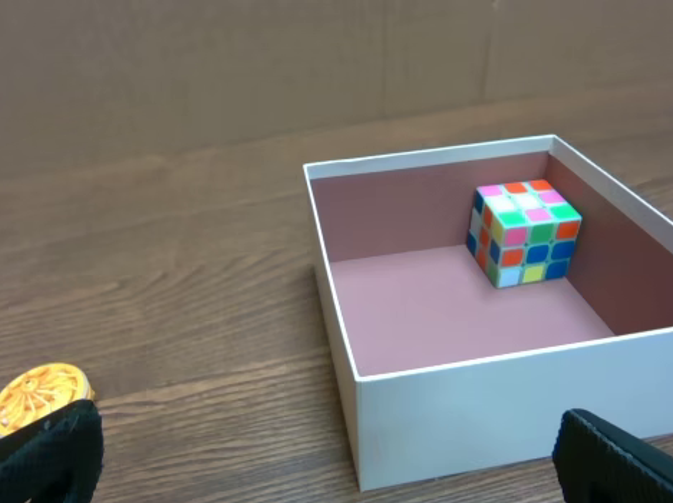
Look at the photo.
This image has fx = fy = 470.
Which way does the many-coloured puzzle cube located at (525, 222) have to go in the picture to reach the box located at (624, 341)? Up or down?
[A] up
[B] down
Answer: [B]
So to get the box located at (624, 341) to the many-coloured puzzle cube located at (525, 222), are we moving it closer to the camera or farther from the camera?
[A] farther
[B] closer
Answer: [A]
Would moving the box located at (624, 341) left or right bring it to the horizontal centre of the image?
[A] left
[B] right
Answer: [A]
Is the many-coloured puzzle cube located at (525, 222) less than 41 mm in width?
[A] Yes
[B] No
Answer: [B]
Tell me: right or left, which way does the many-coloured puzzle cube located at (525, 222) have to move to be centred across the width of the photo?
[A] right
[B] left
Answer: [B]
